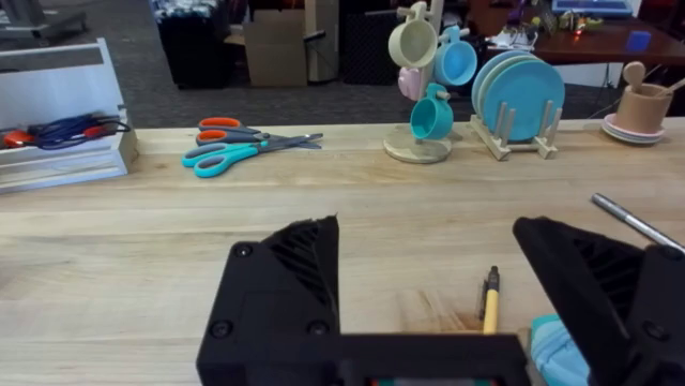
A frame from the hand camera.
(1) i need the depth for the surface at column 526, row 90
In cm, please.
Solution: 55.5 centimetres from the camera.
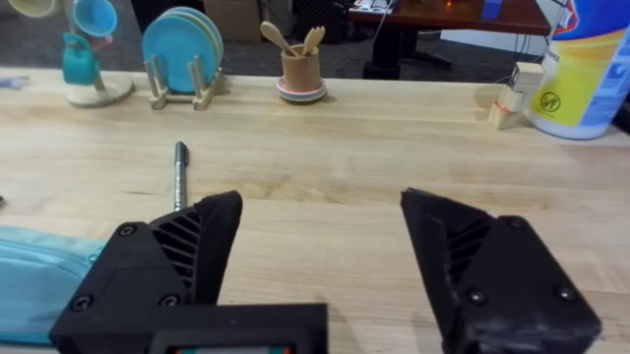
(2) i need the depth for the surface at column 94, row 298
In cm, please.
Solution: 11.0 centimetres from the camera.
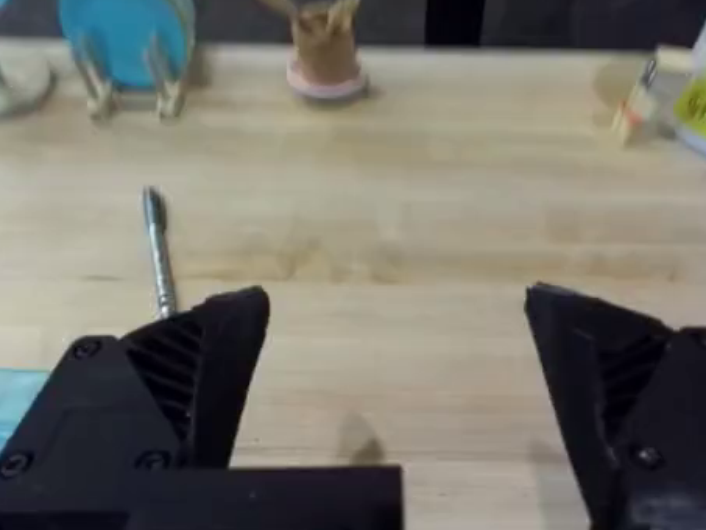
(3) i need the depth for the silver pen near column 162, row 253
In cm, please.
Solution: 47.5 centimetres from the camera.
